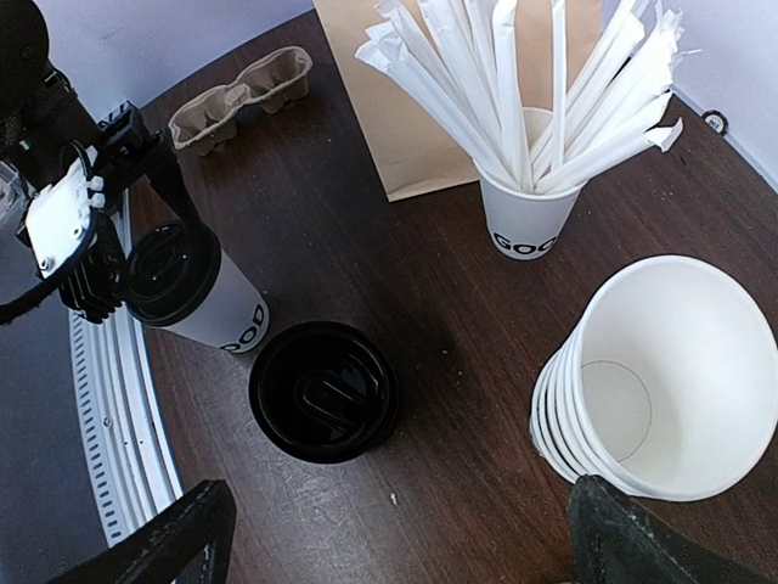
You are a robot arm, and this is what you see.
[request] Quick one: the cup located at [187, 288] relative to the gripper fingertips, in centimetres, axes x right, y down, z forward?
[reply] (-14.2, -5.5, 16.4)
[request] Relative to the camera, where is the lid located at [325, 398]? Axes are x right, y down, z forward; units are centimetres.
[reply] (-4.4, 6.8, 24.9)
